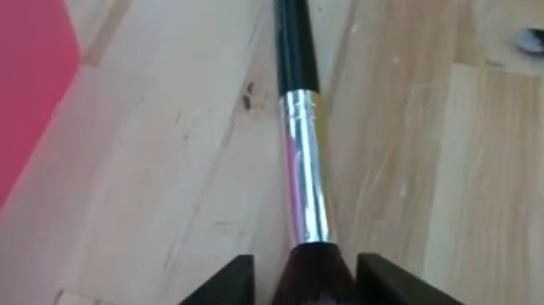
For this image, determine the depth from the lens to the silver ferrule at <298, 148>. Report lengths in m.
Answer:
0.125 m
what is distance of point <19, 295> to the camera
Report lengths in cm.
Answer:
11.7 cm
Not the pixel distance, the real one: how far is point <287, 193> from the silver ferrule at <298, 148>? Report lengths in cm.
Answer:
1.3 cm
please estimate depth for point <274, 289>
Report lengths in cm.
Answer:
11.4 cm
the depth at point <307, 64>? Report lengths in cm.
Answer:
14.2 cm
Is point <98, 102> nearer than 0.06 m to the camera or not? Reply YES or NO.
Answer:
NO
